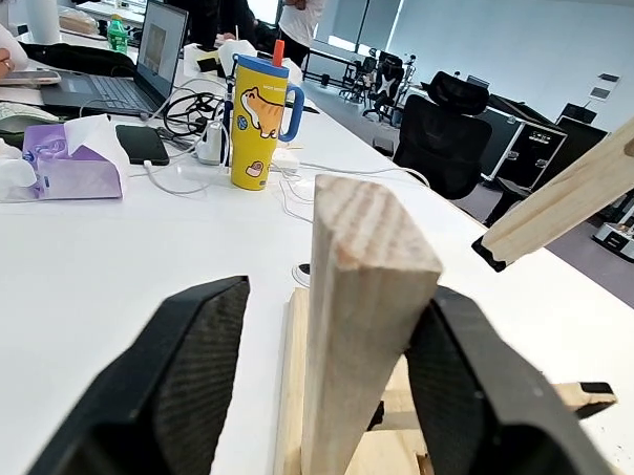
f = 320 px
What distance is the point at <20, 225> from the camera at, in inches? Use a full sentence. Measured from the camera, the point at <20, 225> is 14.7 inches away.
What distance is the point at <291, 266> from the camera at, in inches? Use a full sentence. Measured from the camera, the point at <291, 266> is 17.3 inches away.
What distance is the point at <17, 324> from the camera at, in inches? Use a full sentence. Measured from the camera, the point at <17, 324> is 10.4 inches away.
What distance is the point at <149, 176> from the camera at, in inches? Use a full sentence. Measured from the camera, the point at <149, 176> is 22.1 inches away.
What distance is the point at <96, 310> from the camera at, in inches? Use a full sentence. Measured from the camera, the point at <96, 310> is 11.7 inches away.
